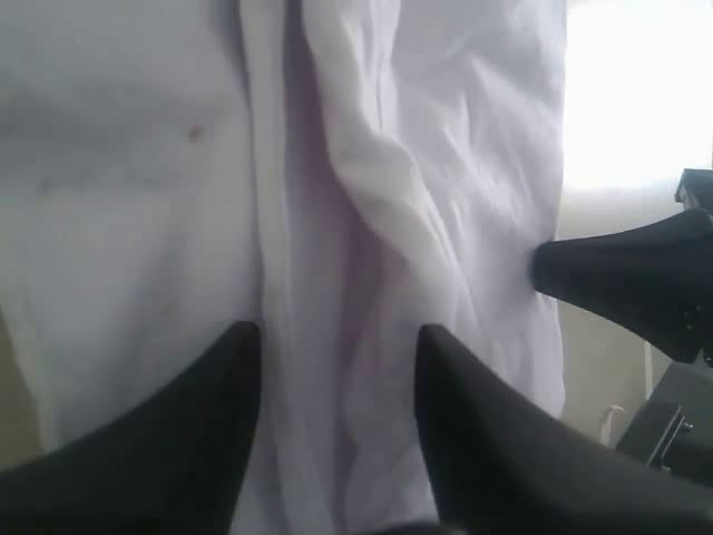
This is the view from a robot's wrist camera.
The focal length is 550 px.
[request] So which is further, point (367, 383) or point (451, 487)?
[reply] The farther one is point (367, 383).
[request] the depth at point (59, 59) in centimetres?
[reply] The camera is 10.3 cm from point (59, 59).
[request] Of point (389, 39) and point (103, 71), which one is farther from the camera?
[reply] Point (389, 39) is the farther one.
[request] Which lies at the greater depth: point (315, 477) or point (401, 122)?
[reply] Looks like point (401, 122).
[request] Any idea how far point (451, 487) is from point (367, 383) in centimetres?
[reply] Approximately 5.0 cm.
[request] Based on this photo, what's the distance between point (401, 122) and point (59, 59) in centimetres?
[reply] About 9.8 cm apart.
